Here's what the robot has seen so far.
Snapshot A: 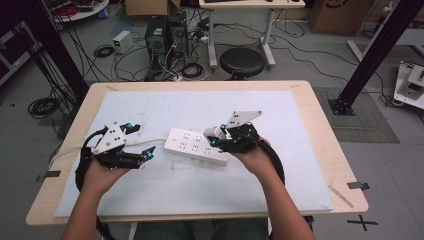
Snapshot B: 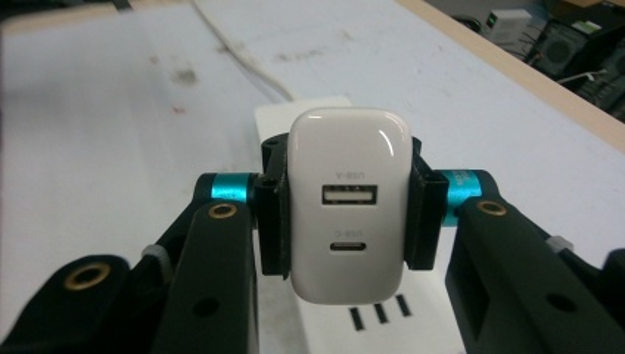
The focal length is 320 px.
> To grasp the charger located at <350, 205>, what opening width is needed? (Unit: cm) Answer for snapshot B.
3.2 cm
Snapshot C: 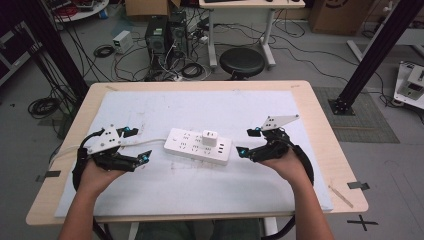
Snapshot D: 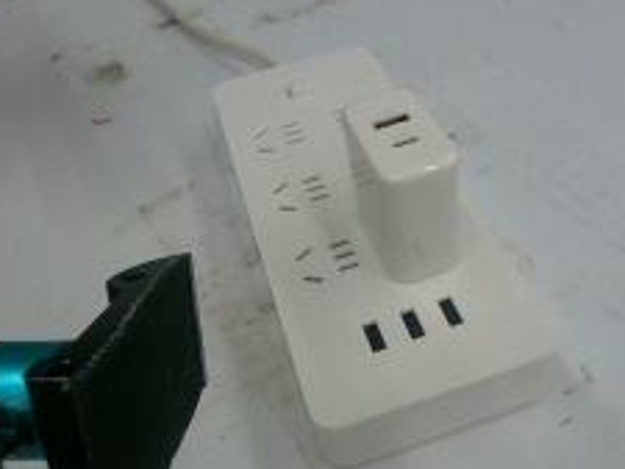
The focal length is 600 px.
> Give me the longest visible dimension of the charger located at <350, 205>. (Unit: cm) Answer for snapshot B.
5.7 cm
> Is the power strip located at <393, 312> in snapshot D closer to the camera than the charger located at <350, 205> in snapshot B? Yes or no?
No
